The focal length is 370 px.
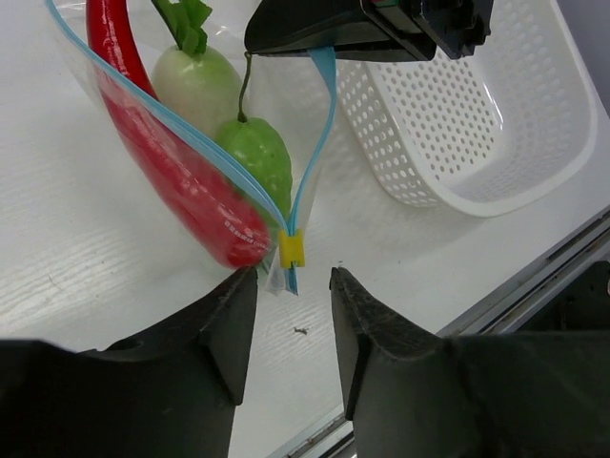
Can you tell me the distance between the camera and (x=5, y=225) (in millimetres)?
243

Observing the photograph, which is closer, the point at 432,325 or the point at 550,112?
the point at 432,325

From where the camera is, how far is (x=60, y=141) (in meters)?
0.26

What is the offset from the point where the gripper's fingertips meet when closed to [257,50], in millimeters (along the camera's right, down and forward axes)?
(-17, -102, 22)

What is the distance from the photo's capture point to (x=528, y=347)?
0.03 m

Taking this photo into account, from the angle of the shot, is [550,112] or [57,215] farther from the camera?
[550,112]

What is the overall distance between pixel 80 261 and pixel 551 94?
45.3 centimetres

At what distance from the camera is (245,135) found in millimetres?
179

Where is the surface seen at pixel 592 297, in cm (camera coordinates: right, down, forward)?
(32.7, 7.2, 42.3)

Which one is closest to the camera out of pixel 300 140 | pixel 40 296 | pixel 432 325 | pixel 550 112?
pixel 40 296

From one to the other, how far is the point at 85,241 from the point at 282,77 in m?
0.21

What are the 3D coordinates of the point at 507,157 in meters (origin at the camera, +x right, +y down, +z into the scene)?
(0.218, -0.083, 0.404)

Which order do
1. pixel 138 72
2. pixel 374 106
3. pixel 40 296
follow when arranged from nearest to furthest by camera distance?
1. pixel 138 72
2. pixel 40 296
3. pixel 374 106

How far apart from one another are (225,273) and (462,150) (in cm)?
27.8

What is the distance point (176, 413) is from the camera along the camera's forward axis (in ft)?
0.21

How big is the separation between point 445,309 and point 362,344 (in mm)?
316

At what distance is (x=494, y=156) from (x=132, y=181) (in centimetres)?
36.4

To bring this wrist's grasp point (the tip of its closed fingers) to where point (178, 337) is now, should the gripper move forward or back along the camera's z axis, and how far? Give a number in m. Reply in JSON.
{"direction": "back", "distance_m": 0.069}

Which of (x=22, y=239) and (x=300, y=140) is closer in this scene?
(x=22, y=239)

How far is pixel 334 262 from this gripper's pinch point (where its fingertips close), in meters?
0.18

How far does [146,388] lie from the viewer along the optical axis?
0.05 m

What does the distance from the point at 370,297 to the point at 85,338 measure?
22.6 centimetres

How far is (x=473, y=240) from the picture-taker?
387 millimetres

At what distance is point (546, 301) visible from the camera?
1.343 feet

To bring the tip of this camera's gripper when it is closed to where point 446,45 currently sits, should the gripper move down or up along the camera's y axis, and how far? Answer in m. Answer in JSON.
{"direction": "up", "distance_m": 0.085}

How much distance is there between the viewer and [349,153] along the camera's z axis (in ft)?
1.14

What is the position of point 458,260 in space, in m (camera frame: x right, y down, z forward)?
(0.153, 0.027, 0.377)
